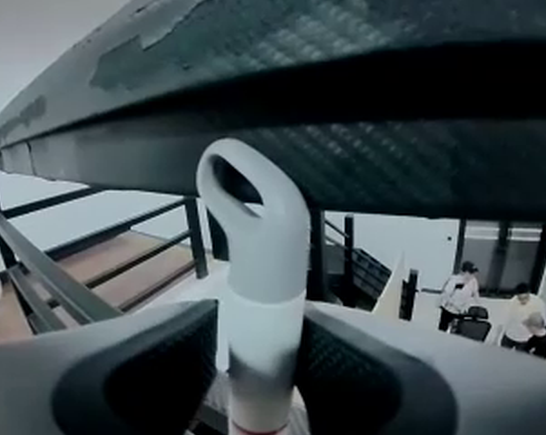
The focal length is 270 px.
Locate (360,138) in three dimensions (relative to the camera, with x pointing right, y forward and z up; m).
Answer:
(0.022, 0.064, 0.019)

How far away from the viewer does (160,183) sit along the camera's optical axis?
100 millimetres

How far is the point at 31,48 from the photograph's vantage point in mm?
1340

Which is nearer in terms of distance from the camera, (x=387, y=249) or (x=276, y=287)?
(x=276, y=287)

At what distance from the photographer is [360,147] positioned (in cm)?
6.2

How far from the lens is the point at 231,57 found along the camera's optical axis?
2.29 inches

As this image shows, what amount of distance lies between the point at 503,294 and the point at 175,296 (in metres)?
6.290

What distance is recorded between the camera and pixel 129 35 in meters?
0.071

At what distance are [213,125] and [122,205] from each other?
268.7 centimetres

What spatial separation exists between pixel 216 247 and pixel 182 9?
1652mm

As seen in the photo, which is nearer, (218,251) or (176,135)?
(176,135)

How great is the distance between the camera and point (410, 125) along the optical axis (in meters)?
0.063

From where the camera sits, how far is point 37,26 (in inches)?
51.57

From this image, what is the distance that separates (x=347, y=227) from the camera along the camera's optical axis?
4283mm

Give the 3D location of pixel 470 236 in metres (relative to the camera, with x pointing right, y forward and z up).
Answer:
(3.844, 4.807, -0.489)

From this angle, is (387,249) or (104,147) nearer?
(104,147)

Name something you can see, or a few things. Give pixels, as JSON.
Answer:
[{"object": "black top rail", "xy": [95, 194]}]

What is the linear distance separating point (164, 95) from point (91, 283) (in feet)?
3.703
